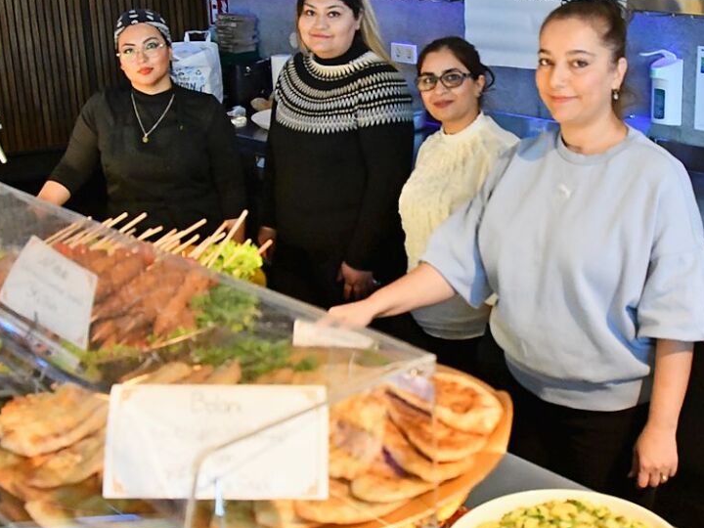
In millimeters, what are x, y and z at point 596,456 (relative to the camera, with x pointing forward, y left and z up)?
(2602, -605, -476)

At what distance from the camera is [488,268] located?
8.36 ft

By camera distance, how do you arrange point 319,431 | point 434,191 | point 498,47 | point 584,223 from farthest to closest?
point 498,47, point 434,191, point 584,223, point 319,431

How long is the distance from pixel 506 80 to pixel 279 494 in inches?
141

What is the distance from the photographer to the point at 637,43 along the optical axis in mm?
4007

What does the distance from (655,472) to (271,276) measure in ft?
6.47

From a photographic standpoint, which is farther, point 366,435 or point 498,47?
point 498,47

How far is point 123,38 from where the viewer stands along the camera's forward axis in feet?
12.2

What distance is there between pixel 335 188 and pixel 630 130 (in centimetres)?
147

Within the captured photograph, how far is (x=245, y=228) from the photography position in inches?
185

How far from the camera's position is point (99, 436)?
1.37 metres

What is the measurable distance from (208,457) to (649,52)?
10.6 feet

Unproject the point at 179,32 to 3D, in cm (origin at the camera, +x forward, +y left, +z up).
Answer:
(705, 117, 157)

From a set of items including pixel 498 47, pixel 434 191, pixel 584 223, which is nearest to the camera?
pixel 584 223

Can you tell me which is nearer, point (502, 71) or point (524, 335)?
point (524, 335)

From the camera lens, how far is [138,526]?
126cm

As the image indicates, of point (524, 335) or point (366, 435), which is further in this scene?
point (524, 335)

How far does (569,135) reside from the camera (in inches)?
96.7

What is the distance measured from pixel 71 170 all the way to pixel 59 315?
242 centimetres

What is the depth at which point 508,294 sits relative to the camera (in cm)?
252

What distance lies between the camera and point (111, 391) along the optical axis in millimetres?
1418

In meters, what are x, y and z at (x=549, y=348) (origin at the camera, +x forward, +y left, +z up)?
(2.50, -0.47, -0.20)

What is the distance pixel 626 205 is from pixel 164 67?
2058 millimetres
